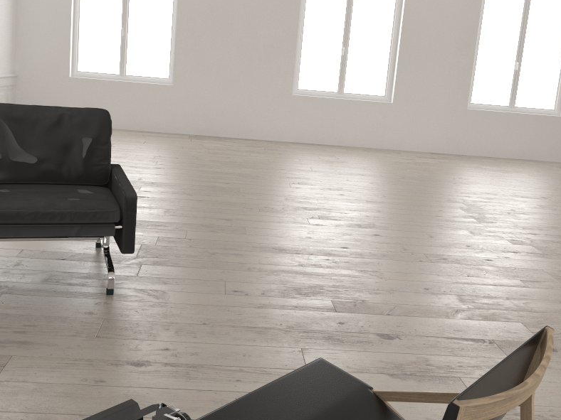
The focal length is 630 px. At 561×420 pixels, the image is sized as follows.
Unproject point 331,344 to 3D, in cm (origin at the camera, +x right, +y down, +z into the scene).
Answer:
(25, 67, 319)

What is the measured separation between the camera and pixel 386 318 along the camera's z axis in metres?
3.58

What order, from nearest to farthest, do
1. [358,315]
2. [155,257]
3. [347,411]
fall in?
[347,411], [358,315], [155,257]

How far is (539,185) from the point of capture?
8.66 metres

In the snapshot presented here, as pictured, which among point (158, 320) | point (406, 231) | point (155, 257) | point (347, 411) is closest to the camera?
point (347, 411)

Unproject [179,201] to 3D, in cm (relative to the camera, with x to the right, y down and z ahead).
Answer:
(-95, -8, 586)

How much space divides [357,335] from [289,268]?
104cm

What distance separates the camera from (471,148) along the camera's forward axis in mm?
11334

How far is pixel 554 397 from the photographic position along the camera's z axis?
2.88 m

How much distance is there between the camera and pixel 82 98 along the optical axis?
1052 centimetres

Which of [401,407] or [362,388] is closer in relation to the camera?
[362,388]

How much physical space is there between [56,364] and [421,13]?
31.3 feet

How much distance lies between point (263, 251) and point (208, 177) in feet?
9.03

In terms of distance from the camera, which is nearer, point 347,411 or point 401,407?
point 347,411

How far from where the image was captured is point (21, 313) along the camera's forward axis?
3.19m

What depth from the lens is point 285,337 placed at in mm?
3207

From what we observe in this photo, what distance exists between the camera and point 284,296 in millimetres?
3754

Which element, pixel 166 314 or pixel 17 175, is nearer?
pixel 166 314

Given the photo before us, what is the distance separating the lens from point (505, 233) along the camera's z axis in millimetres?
5799

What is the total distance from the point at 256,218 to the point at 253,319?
217 centimetres

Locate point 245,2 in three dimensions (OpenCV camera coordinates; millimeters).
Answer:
(-580, -3497, 10380)

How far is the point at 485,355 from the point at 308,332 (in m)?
0.89

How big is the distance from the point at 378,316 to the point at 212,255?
1321 millimetres
